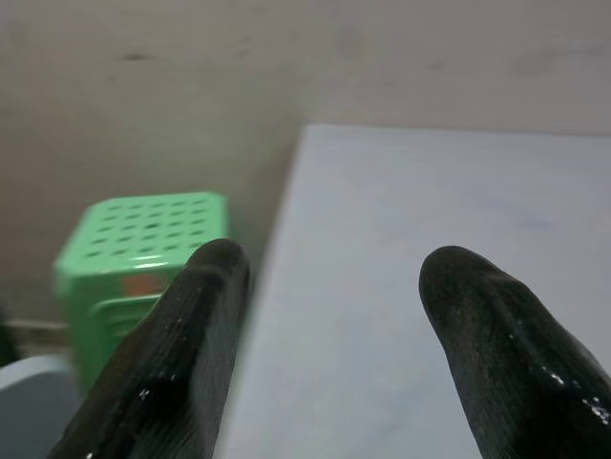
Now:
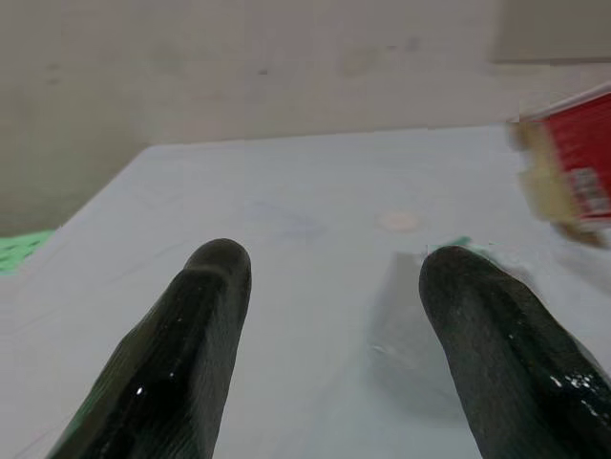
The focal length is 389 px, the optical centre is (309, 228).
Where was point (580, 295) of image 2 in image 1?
out of view
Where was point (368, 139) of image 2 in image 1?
[517, 143]
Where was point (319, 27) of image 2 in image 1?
[486, 25]
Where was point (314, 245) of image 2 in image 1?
[557, 242]
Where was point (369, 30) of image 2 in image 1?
[537, 32]
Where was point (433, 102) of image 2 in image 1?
[585, 114]
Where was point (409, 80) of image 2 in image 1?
[565, 89]
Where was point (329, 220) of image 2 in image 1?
[554, 220]
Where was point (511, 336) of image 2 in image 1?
on the gripper
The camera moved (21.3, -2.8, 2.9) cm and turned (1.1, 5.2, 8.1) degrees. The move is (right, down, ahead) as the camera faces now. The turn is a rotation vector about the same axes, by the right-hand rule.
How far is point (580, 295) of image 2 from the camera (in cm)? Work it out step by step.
Same point in image 1: out of view, so can't triangulate
Depth ≈ 29.2 cm
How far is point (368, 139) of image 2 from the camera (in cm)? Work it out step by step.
Same point in image 1: (517, 143)
Lens distortion: small
With the camera's turn undone = (517, 143) rotated by (-1.1, -5.2, -8.1) degrees = (460, 129)
Shift in x = 460 - 368 = 92 px
Pixels from centre = 460 - 309 = 151 px
Depth = (focal length · move right - pixels from centre · move ahead) / shift = (389 · 21.3 - 151 · 2.9) / 92 = (8285.7 - 437.9) / 92 = 7847.8 / 92 = 85.3 cm
